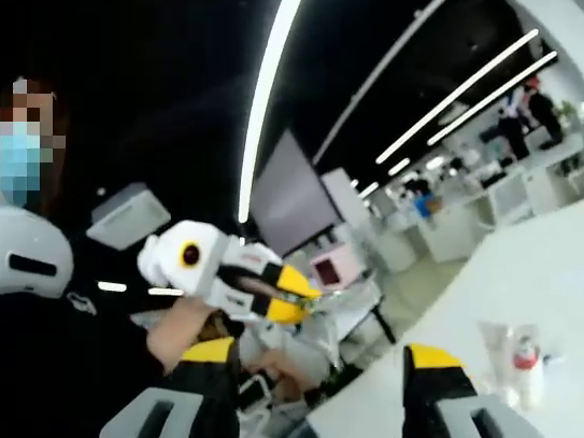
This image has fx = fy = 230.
does the spot at pixel (293, 353) sit further than 0.8 meters away from the lens
=> yes
Is the spot at pixel (302, 384) nearer to the camera than the spot at pixel (389, 223), or the other way round?
=> spot at pixel (302, 384)
Let me know the depth of the spot at pixel (315, 385). Answer in m. Leave out the unit.
=> 1.5
Find the distance between the spot at pixel (265, 411) and the camera. Answer in m. Leave out the unit.
=> 1.2
Need depth of the spot at pixel (257, 82) from the camera. Answer in m. Leave out the unit.
=> 1.7
Distance between the spot at pixel (389, 223) and the spot at pixel (315, 385) please
Answer in m. Leave out the unit.
=> 2.7
How much distance separates the camera from the spot at pixel (261, 158) (m)? Leave out the unit.
=> 3.5
